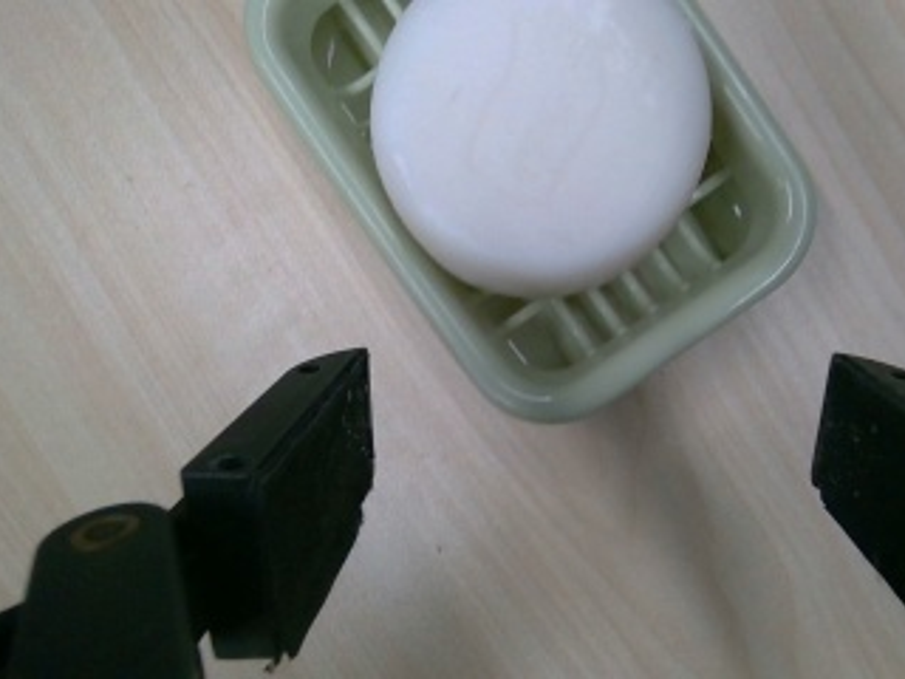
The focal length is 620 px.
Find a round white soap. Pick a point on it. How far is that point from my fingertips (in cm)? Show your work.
Where the fingertips would meet: pixel (582, 375), depth ~ 11.2 cm
Round white soap: pixel (541, 94), depth ~ 11.2 cm
Forward = object depth - fingertip depth = 11.2 - 11.2 = 0.0 cm
Right of the fingertips ~ -0.7 cm
Down from the fingertips ~ -5.1 cm
Total distance = sqrt(forward**2 + right**2 + down**2) = sqrt(0.0**2 + (-0.7)**2 + (-5.1)**2) = 5.1 cm
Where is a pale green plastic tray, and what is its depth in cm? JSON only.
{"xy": [606, 349], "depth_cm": 14.1}
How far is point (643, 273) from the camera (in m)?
0.159
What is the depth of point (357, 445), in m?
0.090
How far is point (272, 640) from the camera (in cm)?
6.8
